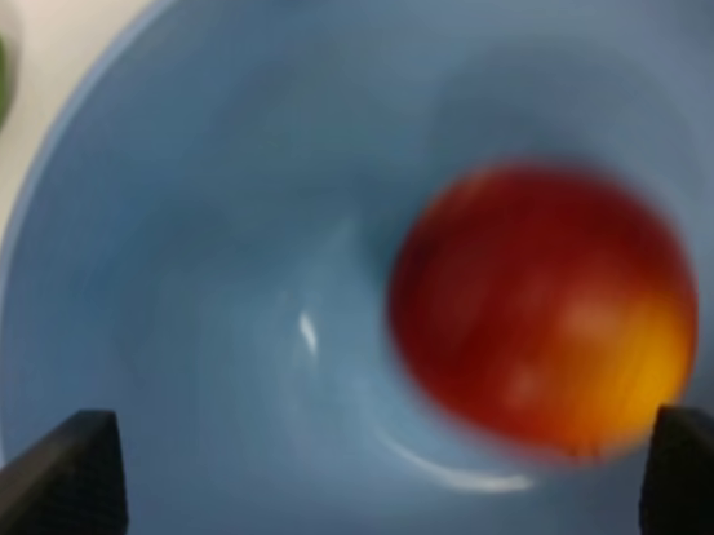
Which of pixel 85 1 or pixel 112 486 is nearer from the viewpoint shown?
pixel 112 486

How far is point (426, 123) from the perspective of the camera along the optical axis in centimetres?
23.1

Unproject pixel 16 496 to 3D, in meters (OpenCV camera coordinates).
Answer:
(-0.039, 0.026, 0.091)

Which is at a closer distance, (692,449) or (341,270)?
(692,449)

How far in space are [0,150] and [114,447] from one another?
0.584 feet

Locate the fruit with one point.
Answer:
[542, 309]

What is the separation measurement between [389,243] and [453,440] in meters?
0.07

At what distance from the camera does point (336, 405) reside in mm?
245

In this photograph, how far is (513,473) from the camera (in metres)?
0.24

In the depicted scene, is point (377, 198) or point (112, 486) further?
point (377, 198)

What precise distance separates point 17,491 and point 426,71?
16.4 centimetres

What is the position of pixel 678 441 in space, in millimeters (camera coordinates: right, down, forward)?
(44, 24, 108)

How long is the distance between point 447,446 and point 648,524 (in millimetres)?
130

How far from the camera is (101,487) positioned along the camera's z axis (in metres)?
0.11

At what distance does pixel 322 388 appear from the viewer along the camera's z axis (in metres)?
0.24

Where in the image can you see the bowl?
(213, 283)

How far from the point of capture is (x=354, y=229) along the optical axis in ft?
0.80

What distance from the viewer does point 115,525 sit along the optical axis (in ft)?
0.38

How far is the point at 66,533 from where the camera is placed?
0.321 ft
